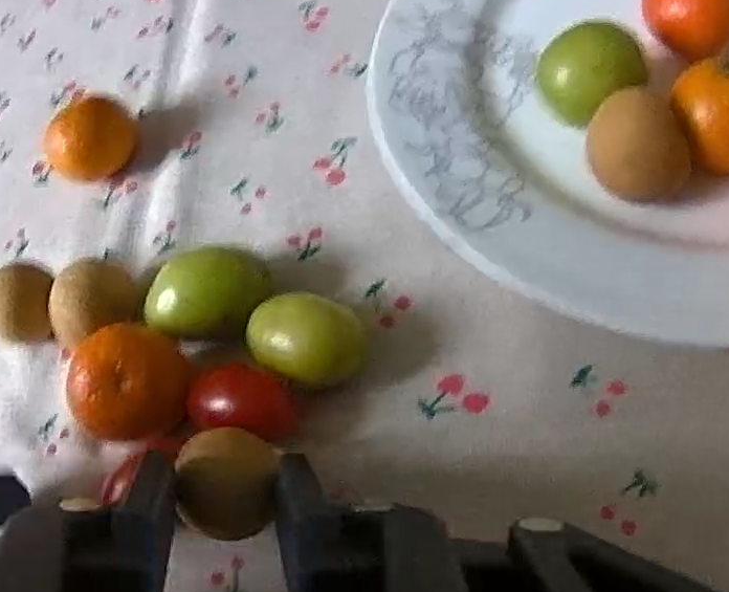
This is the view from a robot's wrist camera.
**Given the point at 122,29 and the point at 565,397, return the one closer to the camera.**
the point at 565,397

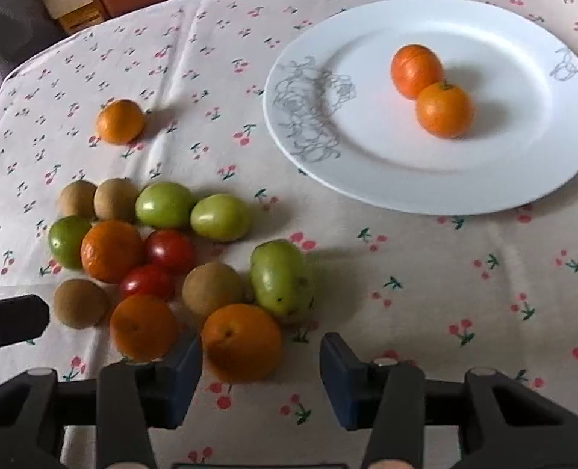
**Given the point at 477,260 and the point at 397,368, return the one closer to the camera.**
the point at 397,368

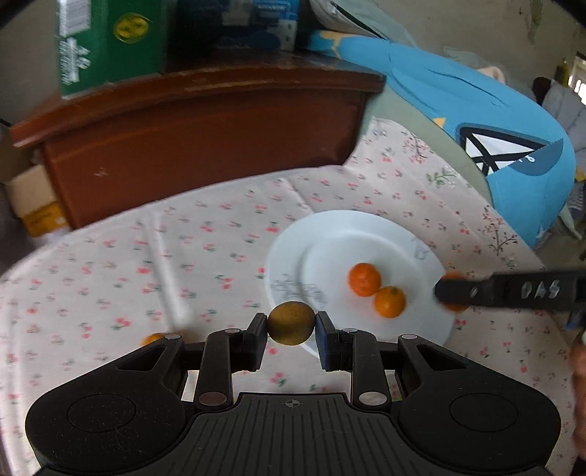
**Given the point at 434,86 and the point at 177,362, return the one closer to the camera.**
the point at 177,362

